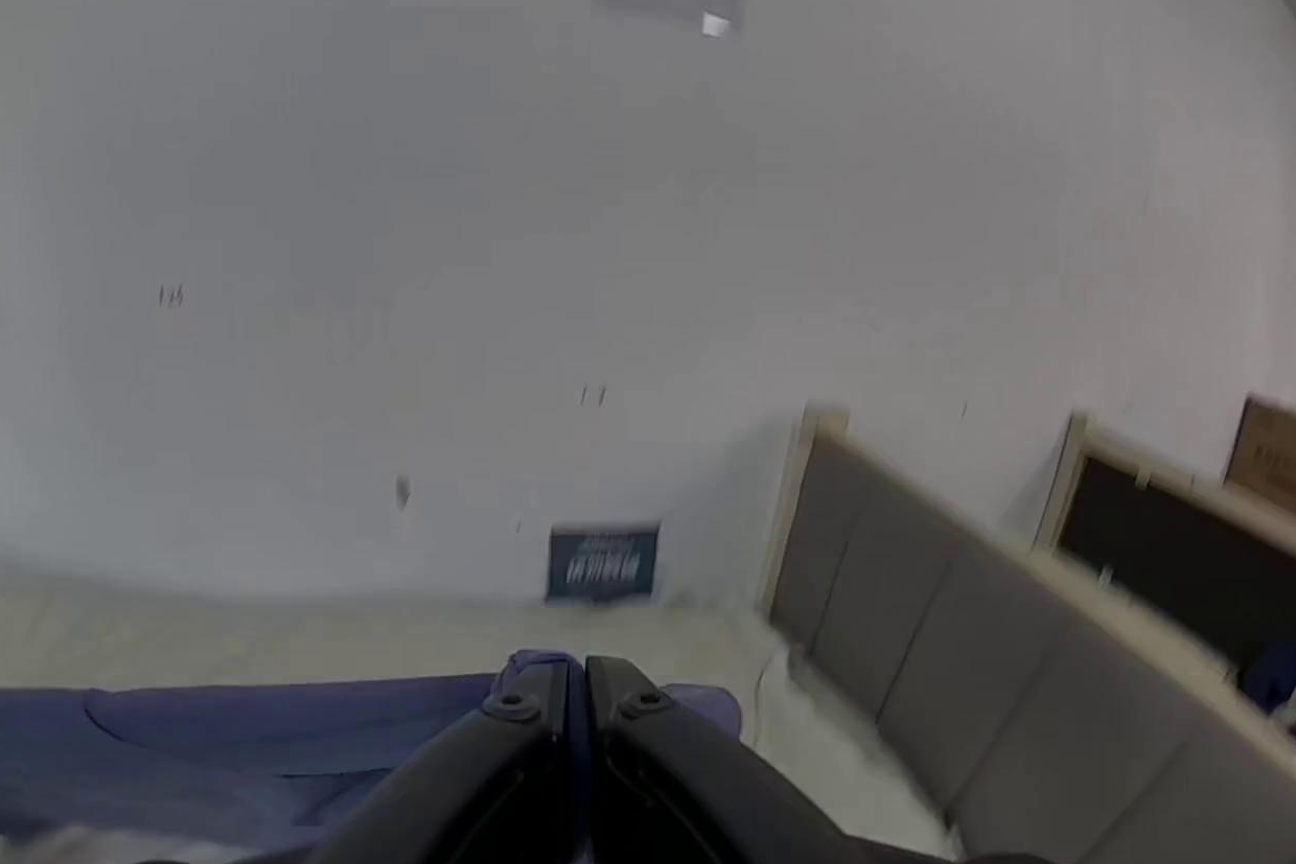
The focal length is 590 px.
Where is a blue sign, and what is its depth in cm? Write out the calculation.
Location: (594, 566)
Edges: (549, 566), (654, 562)
Size in the image = sqrt((654 - 549)^2 + (566 - 562)^2) = 105 px
Actual size: about 17.0 cm
Distance from the camera = focal length * actual size / size in the image = 590 * 17.0 / 105 = 95.5 cm
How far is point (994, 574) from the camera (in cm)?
46.9
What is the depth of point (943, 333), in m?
0.931
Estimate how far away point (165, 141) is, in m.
0.606
